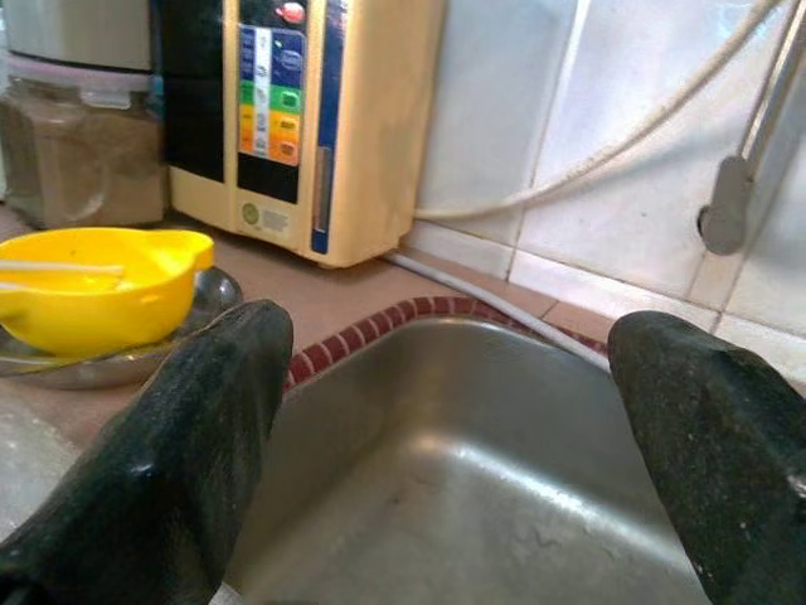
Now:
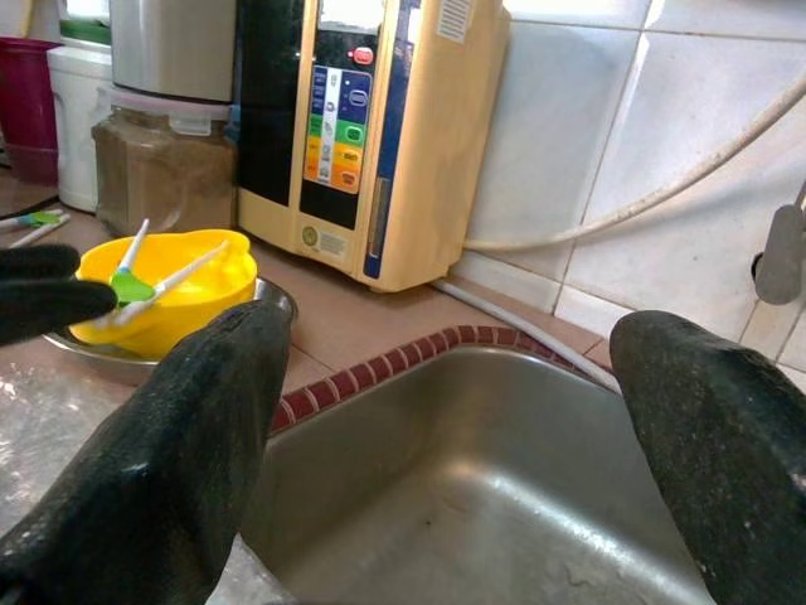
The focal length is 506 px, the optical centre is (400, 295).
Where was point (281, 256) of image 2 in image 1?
[220, 236]
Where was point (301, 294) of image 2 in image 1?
[244, 276]
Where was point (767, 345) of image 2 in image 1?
[714, 296]
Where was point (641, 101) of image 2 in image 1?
[585, 57]
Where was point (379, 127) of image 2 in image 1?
[317, 92]
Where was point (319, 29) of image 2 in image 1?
out of view
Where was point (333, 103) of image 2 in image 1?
[264, 68]
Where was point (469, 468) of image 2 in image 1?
[433, 440]
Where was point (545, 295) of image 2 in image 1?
[499, 261]
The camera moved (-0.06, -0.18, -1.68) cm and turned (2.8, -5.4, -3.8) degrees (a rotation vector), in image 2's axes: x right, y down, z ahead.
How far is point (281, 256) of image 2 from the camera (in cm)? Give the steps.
In image 1: (220, 236)
Lens distortion: small
Corrected for the turn = (220, 236) rotated by (-2.8, 5.4, 3.8) degrees = (276, 252)
Parallax in x = 276 - 281 = -5 px, too small to triangulate
Estimated depth ≈ 52.8 cm
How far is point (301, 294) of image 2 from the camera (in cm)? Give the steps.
In image 1: (244, 276)
Lens distortion: small
Corrected for the turn = (244, 276) rotated by (-2.8, 5.4, 3.8) degrees = (296, 292)
Parallax in x = 296 - 301 = -5 px, too small to triangulate
Estimated depth ≈ 45.3 cm
